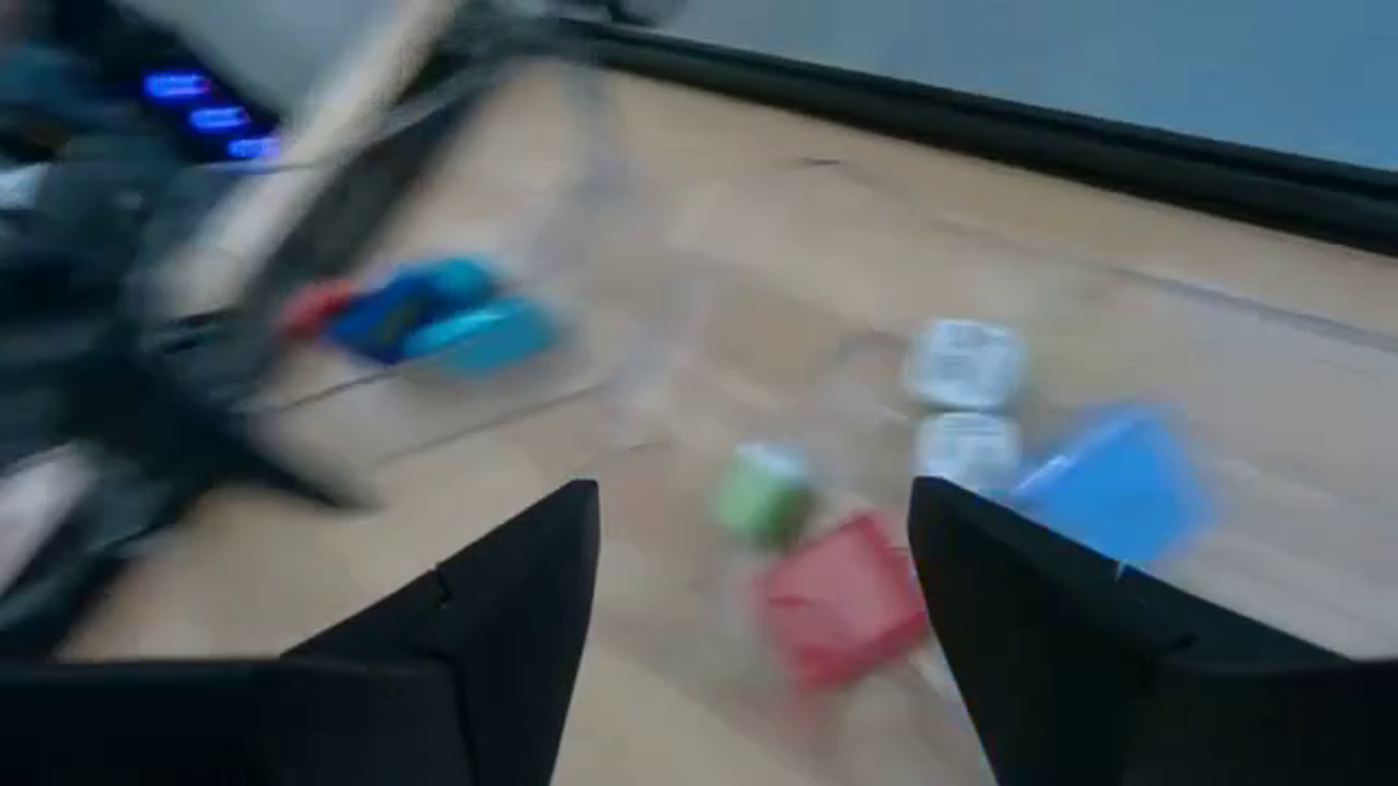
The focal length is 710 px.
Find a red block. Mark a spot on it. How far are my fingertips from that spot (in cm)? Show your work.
Where the fingertips would meet: at (764, 509), depth ~ 10.9 cm
Red block: at (837, 592), depth ~ 25.6 cm
Forward = object depth - fingertip depth = 25.6 - 10.9 = 14.7 cm
Right of the fingertips ~ 4.1 cm
Down from the fingertips ~ 5.5 cm
Distance = sqrt(forward**2 + right**2 + down**2) = sqrt(14.7**2 + 4.1**2 + 5.5**2) = 16.2 cm
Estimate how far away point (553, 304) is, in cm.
40.2
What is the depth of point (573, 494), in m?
0.099
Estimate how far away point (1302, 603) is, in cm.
22.4
